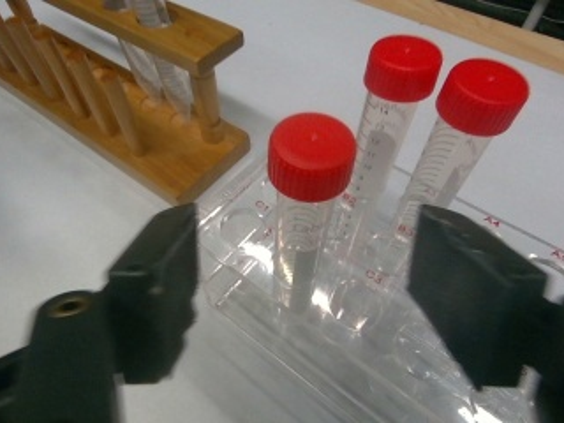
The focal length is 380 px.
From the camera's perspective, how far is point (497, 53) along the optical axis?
0.34 metres

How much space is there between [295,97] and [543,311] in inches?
10.15

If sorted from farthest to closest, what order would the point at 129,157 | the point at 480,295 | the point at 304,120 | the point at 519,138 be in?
the point at 519,138, the point at 129,157, the point at 304,120, the point at 480,295

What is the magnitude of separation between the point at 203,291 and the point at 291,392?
0.07m

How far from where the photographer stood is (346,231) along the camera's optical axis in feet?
0.50

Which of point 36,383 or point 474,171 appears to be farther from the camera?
point 474,171

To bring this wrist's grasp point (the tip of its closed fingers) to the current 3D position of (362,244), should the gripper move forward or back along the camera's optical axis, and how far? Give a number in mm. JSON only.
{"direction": "forward", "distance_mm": 39}

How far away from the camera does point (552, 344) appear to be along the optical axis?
64mm

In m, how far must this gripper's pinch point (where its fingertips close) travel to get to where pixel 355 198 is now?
0.05

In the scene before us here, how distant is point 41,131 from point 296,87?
196mm

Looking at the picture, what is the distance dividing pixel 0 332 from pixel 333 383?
6.52 inches

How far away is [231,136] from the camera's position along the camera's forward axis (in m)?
0.25

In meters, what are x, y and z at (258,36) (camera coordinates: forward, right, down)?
(0.352, -0.022, -0.162)

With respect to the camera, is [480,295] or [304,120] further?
[304,120]

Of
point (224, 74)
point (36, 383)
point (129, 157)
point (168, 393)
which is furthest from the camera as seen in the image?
point (224, 74)

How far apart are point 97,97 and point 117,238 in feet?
0.28

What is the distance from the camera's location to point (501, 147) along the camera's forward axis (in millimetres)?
271

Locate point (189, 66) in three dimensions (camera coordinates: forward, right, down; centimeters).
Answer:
(18.5, -4.5, -7.1)

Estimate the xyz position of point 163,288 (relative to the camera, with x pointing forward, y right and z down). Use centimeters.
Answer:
(6.8, -2.1, 1.4)

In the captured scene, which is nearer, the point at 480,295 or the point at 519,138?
the point at 480,295

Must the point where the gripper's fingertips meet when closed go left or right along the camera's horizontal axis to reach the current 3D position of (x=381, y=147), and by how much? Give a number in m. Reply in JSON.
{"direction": "right", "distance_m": 0.029}

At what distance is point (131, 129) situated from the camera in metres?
0.22

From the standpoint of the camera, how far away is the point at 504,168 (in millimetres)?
259

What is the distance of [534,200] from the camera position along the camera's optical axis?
0.24m

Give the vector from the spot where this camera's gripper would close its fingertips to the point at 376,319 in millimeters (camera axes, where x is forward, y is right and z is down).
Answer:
(72, 40, 45)

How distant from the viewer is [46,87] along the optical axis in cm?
25.9

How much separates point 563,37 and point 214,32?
180.5cm
